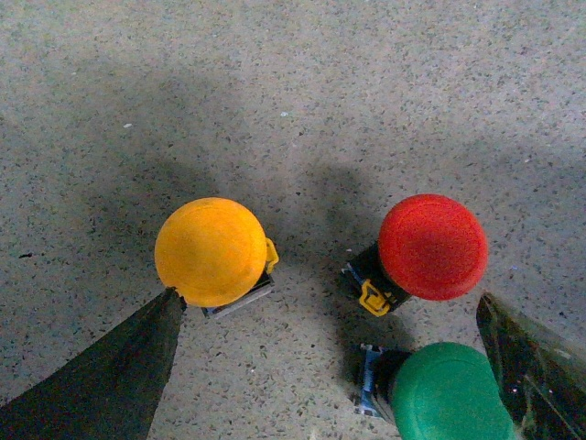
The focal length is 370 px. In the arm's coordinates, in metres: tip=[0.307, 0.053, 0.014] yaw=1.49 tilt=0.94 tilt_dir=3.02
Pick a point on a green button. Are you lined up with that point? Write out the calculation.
Green button: at (449, 392)
Going straight down, the gripper lands at: (296, 339)
Offset right in the image ≈ 0.036 m
Offset up in the image ≈ -0.023 m
Image right, in the arm's axes = (cos(yaw), sin(yaw)) = (cos(1.49), sin(1.49)) = (0.081, 0.997)
Image up, in the arm's axes = (-sin(yaw), cos(yaw)) = (-0.997, 0.081)
Move = offset right · image right + offset up · image up = 0.036 · (0.081, 0.997) + (-0.023) · (-0.997, 0.081) = (0.026, 0.034) m
Target = tip + move = (0.307, 0.053) + (0.026, 0.034) = (0.333, 0.087) m
Distance to move = √(0.026² + 0.034²) = 0.043 m
Lined up (within 0.02 m)? 0.043 ≥ 0.02, so no
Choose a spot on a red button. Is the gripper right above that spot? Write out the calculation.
Red button: at (432, 247)
Going straight down, the gripper lands at: (296, 339)
Offset right in the image ≈ 0.038 m
Offset up in the image ≈ 0.022 m
Image right, in the arm's axes = (cos(yaw), sin(yaw)) = (cos(1.49), sin(1.49)) = (0.081, 0.997)
Image up, in the arm's axes = (-sin(yaw), cos(yaw)) = (-0.997, 0.081)
Move = offset right · image right + offset up · image up = 0.038 · (0.081, 0.997) + 0.022 · (-0.997, 0.081) = (-0.019, 0.040) m
Target = tip + move = (0.307, 0.053) + (-0.019, 0.040) = (0.288, 0.093) m
Distance to move = √((-0.019)² + 0.040²) = 0.044 m
Lined up (within 0.02 m)? 0.044 ≥ 0.02, so no
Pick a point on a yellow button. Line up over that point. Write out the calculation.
Yellow button: at (211, 250)
Going straight down, the gripper lands at: (296, 339)
Offset right in the image ≈ -0.035 m
Offset up in the image ≈ 0.018 m
Image right, in the arm's axes = (cos(yaw), sin(yaw)) = (cos(1.49), sin(1.49)) = (0.081, 0.997)
Image up, in the arm's axes = (-sin(yaw), cos(yaw)) = (-0.997, 0.081)
Move = offset right · image right + offset up · image up = -0.035 · (0.081, 0.997) + 0.018 · (-0.997, 0.081) = (-0.021, -0.033) m
Target = tip + move = (0.307, 0.053) + (-0.021, -0.033) = (0.286, 0.020) m
Distance to move = √((-0.021)² + (-0.033)²) = 0.039 m
Lined up before moving (within 0.02 m)? 0.039 ≥ 0.02, so no
